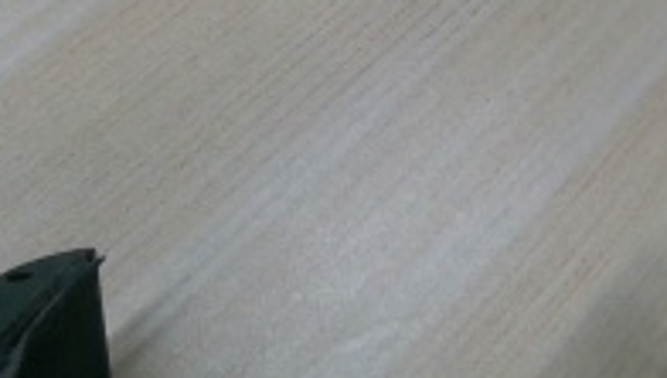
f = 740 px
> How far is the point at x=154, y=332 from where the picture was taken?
0.110 meters
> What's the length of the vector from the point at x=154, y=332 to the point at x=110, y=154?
0.033 meters
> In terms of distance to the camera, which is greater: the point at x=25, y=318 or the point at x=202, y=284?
the point at x=202, y=284
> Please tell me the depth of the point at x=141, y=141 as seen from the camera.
0.127 meters
